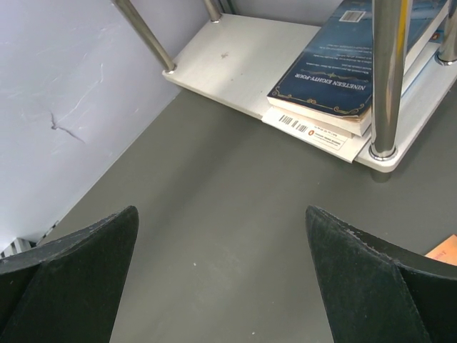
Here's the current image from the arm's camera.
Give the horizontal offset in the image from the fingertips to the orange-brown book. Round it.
Right 25 centimetres
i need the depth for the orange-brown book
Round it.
32 centimetres
